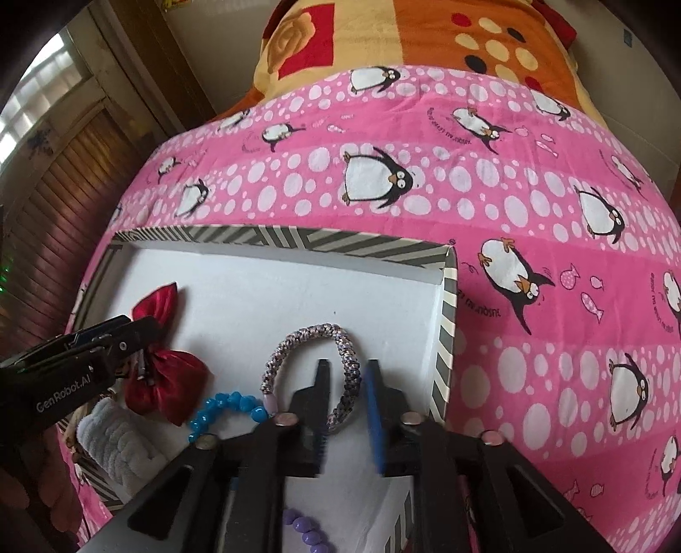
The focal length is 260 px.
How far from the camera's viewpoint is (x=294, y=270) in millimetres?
165

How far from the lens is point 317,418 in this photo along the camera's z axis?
0.079m

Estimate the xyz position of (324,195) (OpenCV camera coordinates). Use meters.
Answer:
(-0.014, -0.080, 0.185)

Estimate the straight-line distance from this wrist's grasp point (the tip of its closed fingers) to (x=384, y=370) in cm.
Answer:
2.0

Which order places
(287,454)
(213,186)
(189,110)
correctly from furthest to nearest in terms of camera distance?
1. (189,110)
2. (213,186)
3. (287,454)

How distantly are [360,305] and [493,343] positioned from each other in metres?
0.078

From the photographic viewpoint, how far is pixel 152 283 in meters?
0.196

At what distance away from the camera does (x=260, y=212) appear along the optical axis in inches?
7.77

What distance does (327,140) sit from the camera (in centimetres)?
19.6

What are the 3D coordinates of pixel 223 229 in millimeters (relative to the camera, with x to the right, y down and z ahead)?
(-77, -46, 152)

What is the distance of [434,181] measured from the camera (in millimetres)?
166

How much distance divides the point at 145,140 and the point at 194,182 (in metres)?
0.399

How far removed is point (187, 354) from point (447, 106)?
0.963ft

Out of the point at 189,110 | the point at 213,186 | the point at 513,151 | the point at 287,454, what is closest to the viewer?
the point at 287,454

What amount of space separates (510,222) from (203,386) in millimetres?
231

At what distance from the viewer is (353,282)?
0.502ft

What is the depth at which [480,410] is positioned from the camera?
113mm

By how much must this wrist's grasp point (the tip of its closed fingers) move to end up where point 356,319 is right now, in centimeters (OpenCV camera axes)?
(0.6, -2.7, 1.5)

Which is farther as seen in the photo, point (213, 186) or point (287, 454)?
point (213, 186)

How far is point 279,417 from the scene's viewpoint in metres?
0.077

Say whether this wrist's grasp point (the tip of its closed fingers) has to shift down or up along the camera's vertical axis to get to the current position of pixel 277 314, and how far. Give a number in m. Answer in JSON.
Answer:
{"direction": "up", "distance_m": 0.028}

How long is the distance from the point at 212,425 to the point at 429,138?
0.258 metres

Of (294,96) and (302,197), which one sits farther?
(294,96)

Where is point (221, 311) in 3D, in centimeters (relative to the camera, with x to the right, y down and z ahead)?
(-8.3, 0.7, 16.5)

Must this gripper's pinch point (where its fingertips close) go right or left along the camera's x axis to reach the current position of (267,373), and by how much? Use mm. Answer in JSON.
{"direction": "left", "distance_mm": 42}

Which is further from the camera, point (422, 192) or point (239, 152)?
point (239, 152)

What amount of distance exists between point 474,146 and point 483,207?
6.1 centimetres
